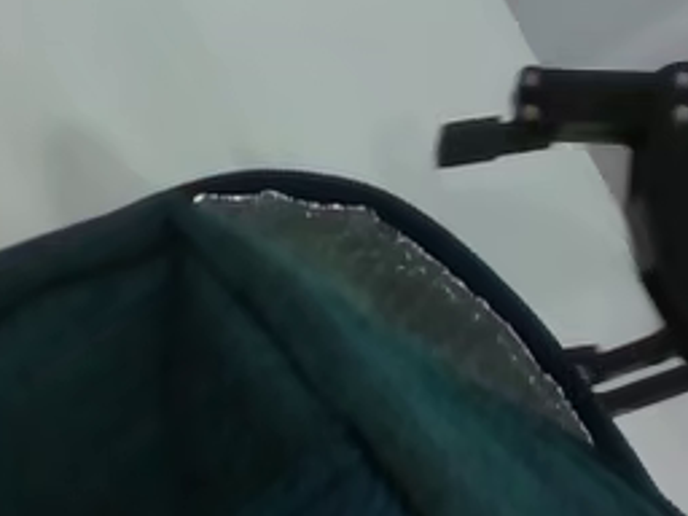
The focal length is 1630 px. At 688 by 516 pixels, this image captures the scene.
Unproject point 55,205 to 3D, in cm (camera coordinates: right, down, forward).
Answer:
(-8.5, -1.5, 47.6)

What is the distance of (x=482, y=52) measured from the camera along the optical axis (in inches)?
32.99

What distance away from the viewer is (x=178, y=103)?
564mm

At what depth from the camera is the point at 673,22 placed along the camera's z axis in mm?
1230

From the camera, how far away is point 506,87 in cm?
84.2

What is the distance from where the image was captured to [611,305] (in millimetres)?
811

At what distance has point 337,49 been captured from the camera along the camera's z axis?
2.287ft

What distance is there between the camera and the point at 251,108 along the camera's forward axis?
60.7 cm

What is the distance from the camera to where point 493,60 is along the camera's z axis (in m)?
0.848

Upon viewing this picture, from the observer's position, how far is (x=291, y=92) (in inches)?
25.22
